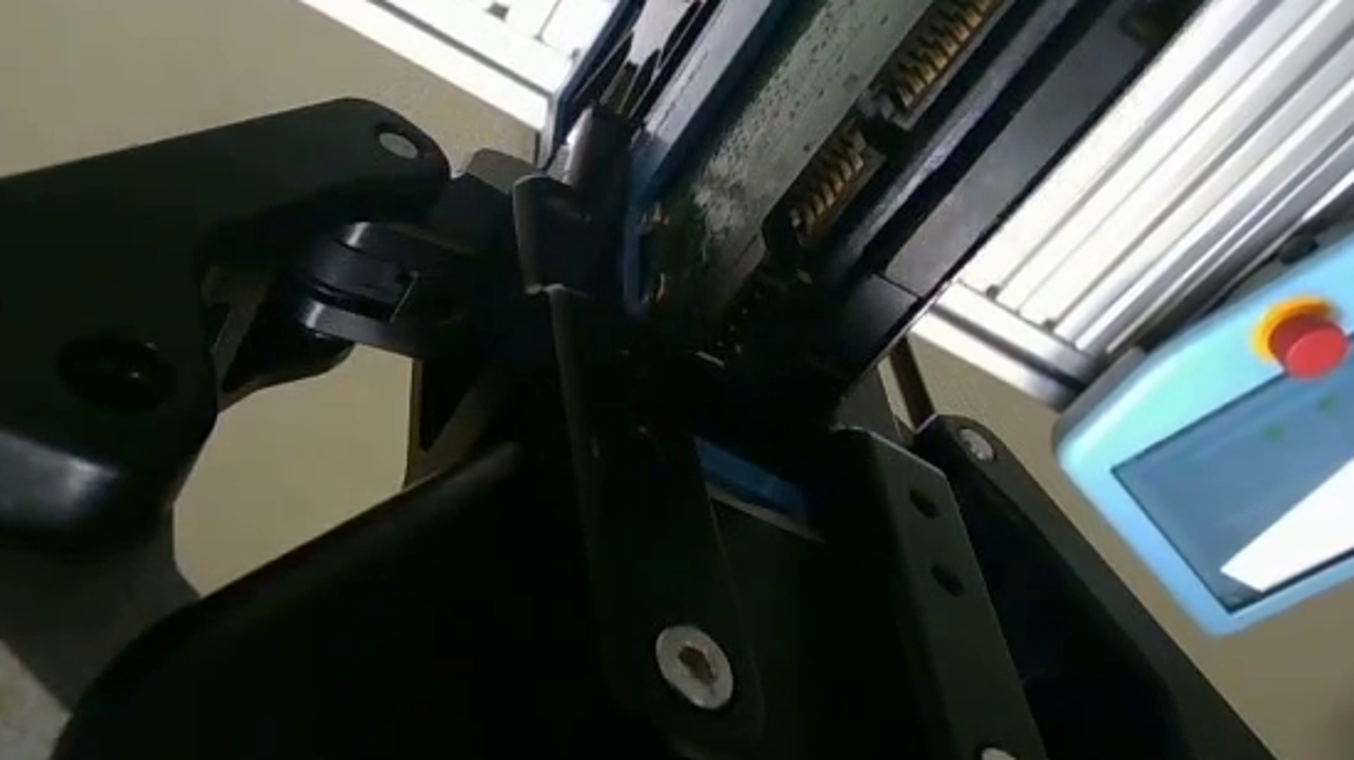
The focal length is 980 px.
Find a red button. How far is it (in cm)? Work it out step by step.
Pixel: (1308, 344)
Endpoints: (1289, 319), (1330, 371)
Apparent size = √((1330 − 1289)² + (371 − 319)²) = 66 px
Actual size ≈ 3.0 cm
Distance from the camera = focal length × actual size ÷ apparent size = 980 × 3.0 ÷ 66 = 44.5 cm
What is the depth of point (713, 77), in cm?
12.4
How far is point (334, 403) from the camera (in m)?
1.58
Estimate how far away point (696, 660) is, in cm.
6.8
